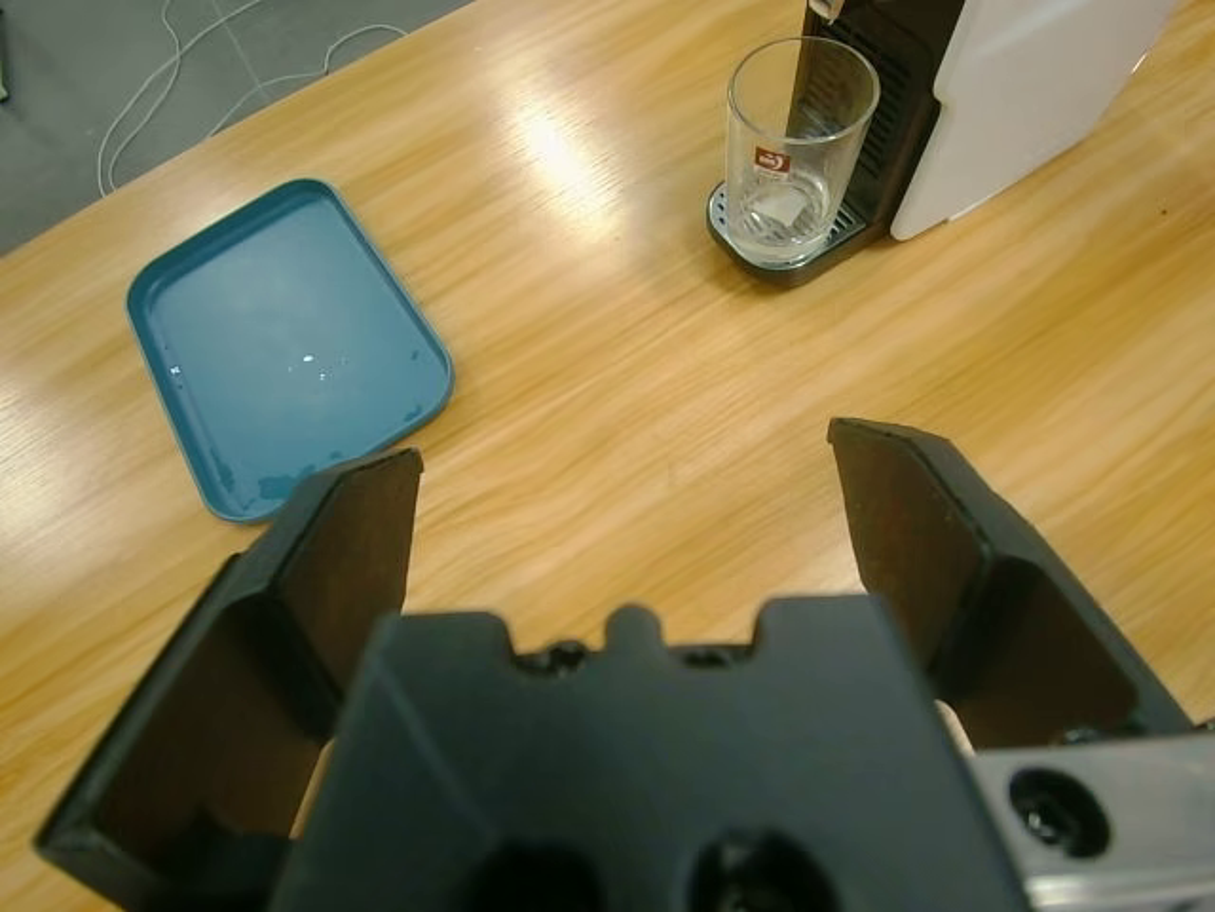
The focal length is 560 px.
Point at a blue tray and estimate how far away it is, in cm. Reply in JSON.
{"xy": [293, 356], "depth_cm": 37.9}
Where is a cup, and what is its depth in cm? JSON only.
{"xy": [803, 94], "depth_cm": 31.3}
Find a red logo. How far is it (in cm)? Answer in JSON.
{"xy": [769, 160], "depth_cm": 27.6}
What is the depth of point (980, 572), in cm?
7.5
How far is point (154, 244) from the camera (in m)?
0.42
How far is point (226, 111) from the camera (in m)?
1.60
